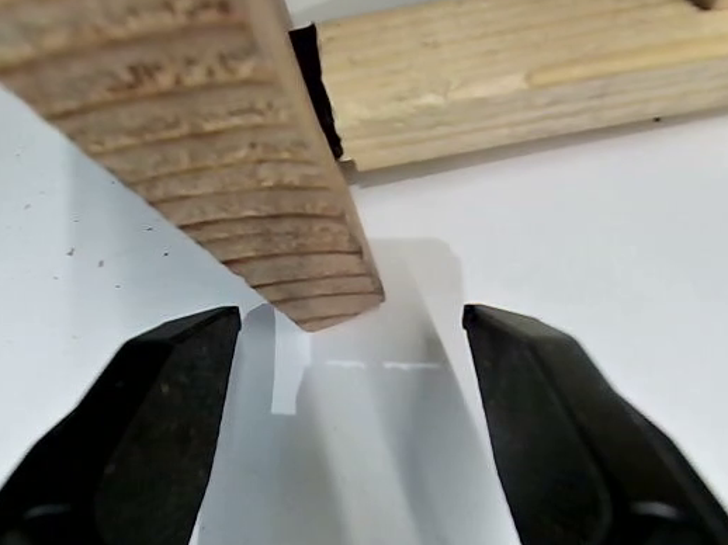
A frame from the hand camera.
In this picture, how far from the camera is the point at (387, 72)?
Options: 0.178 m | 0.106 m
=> 0.106 m
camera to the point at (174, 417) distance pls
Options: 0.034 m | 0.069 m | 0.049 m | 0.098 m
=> 0.069 m
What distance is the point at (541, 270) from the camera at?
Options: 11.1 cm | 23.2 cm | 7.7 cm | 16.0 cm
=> 11.1 cm
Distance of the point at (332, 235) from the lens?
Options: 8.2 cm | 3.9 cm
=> 8.2 cm
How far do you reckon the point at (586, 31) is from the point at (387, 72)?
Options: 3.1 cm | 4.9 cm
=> 4.9 cm
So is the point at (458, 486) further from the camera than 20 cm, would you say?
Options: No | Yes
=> No
